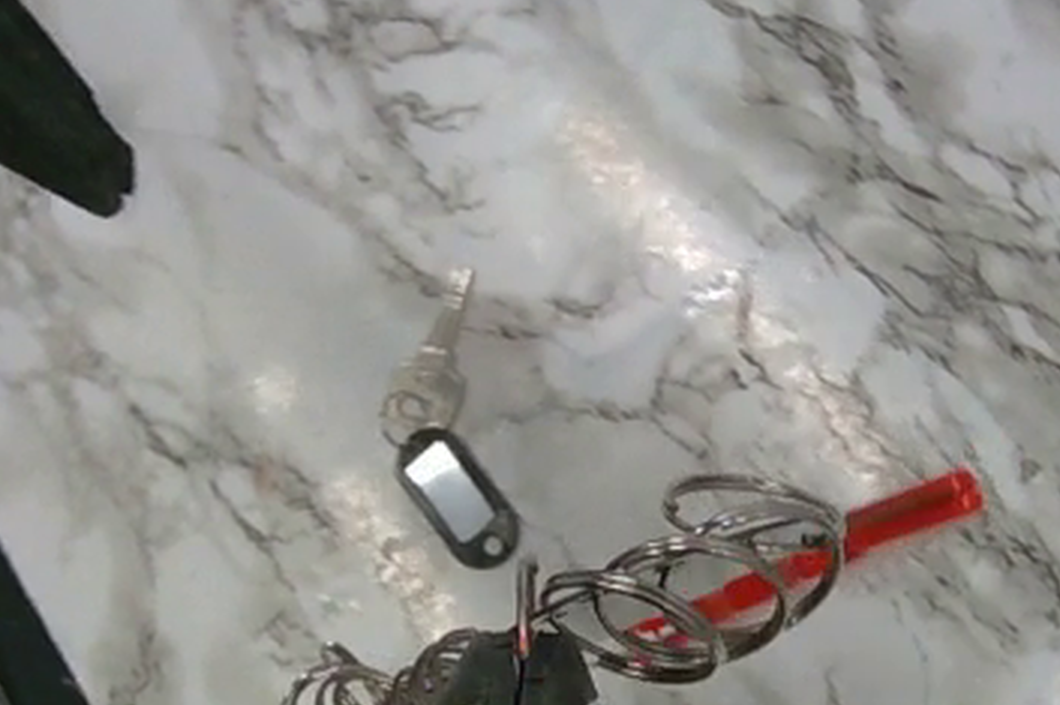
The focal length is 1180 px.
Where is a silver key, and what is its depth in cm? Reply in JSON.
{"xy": [430, 391], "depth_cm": 36.6}
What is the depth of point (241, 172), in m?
0.39
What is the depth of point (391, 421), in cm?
36.8
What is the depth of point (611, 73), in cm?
36.4
